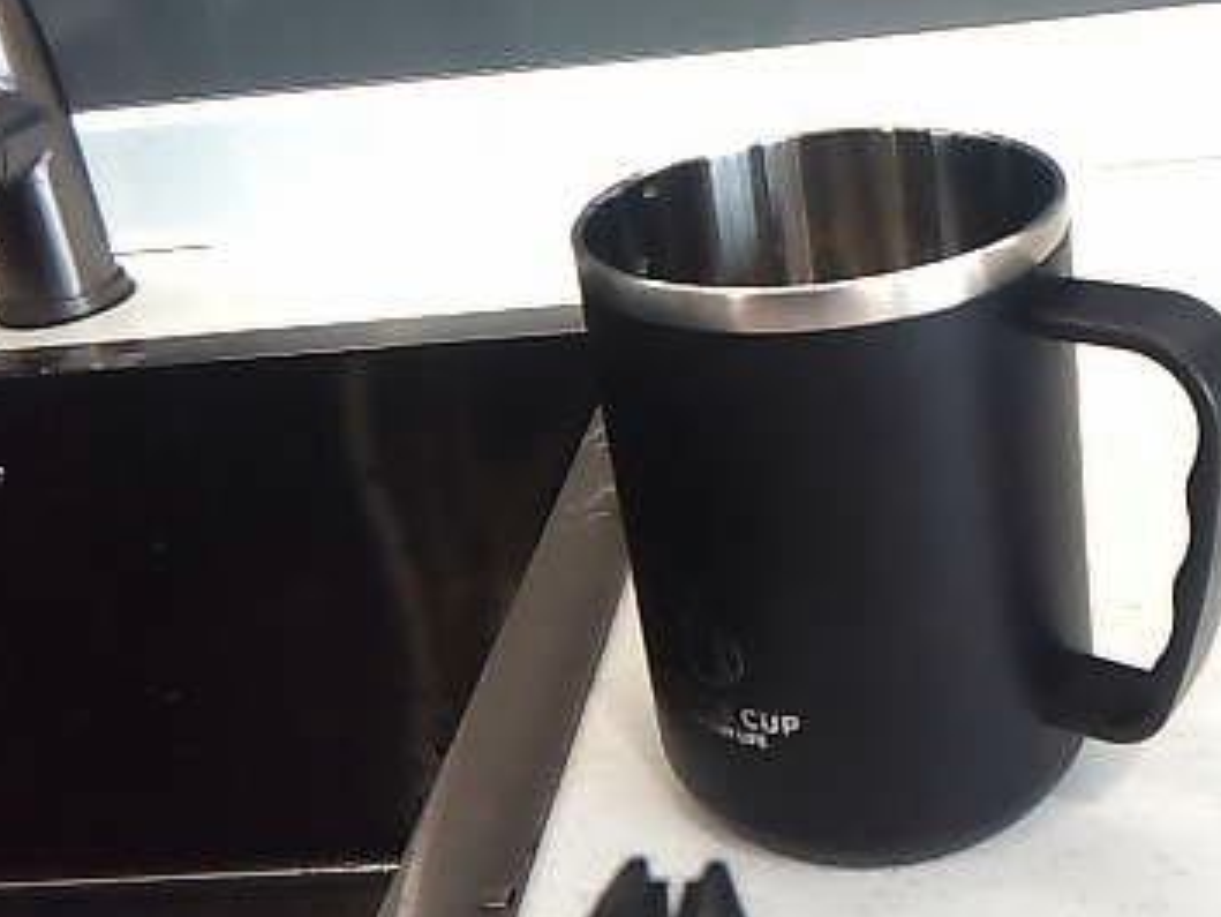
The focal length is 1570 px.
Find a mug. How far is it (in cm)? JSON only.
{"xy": [866, 517], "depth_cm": 24.2}
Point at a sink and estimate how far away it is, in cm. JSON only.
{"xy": [88, 634], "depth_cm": 53.5}
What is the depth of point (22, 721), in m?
0.549
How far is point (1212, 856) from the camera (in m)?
0.267
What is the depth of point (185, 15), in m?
0.630
